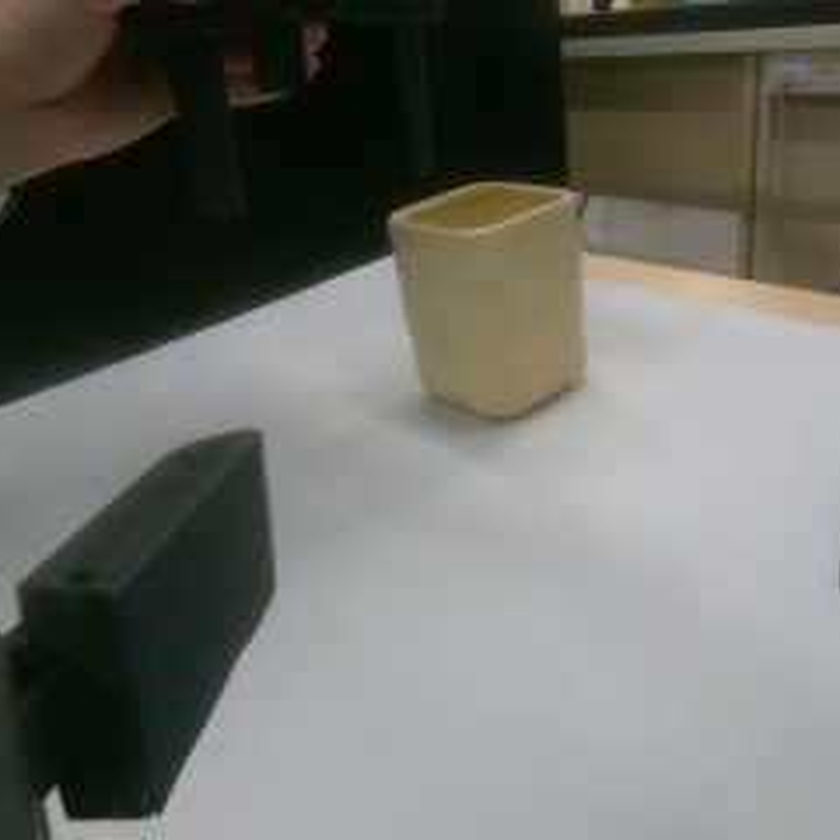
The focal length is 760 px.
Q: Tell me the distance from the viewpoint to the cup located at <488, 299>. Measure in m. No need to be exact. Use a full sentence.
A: Along the camera's viewing axis, the cup located at <488, 299> is 0.38 metres out.
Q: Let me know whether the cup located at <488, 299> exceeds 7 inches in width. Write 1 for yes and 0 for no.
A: 0
